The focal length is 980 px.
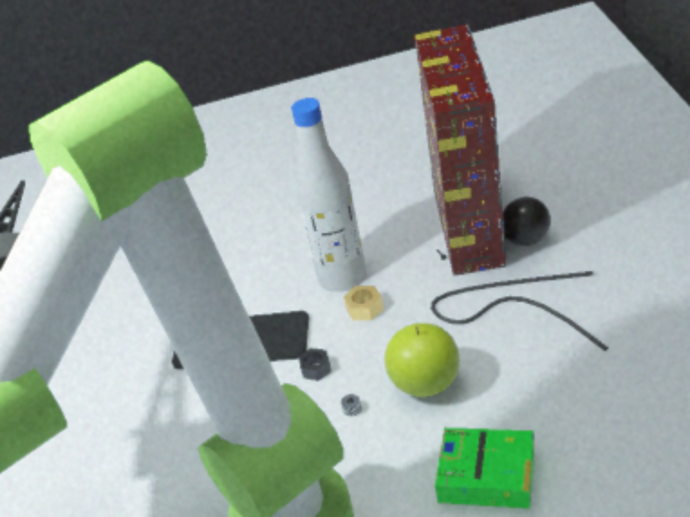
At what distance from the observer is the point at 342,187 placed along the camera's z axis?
107.8cm

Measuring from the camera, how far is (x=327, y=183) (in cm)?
106.8

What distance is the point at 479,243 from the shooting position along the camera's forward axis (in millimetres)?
1116

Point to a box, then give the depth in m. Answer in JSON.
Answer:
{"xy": [463, 149], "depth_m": 1.040}

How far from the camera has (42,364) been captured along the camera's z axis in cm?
68.4

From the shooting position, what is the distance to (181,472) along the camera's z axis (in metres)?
0.975

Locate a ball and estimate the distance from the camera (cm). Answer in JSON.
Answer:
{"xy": [526, 221], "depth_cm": 112.6}

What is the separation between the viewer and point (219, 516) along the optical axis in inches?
36.34

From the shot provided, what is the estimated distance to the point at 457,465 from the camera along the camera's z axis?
89.2cm

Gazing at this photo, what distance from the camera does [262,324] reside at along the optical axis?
1.121m

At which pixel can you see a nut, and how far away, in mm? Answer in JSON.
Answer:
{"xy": [363, 302], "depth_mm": 1133}
